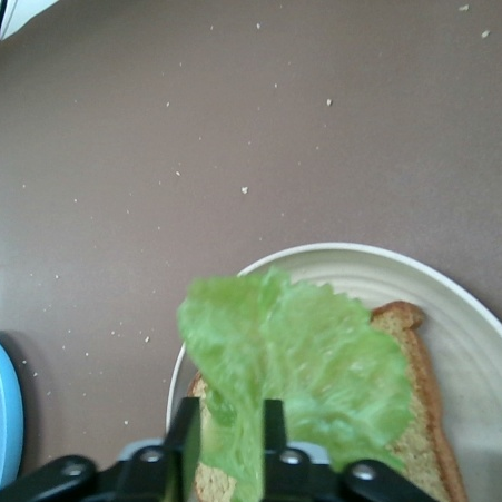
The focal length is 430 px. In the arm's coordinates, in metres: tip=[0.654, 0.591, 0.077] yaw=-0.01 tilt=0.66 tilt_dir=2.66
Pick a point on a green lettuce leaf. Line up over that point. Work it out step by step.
Green lettuce leaf: at (266, 336)
Spot straight below the gripper: (232, 425)
Gap right in the picture ~ 0.012 m
Gap up in the picture ~ 0.033 m
Picture right, in the arm's axes = (cos(yaw), sin(yaw)) = (cos(-0.01), sin(-0.01)) = (1.000, -0.010)
Picture up, in the arm's axes = (-sin(yaw), cos(yaw)) = (0.010, 1.000)
Move = gap right * picture right + gap up * picture up = 0.012 * (1.000, -0.010) + 0.033 * (0.010, 1.000) = (0.012, 0.033) m
Goal = tip + move = (0.654, 0.591) + (0.012, 0.033) = (0.666, 0.624) m
Length of the move = sqrt(0.012**2 + 0.033**2) = 0.035 m
Already lined up (within 0.02 m)? 0.035 >= 0.02, so no
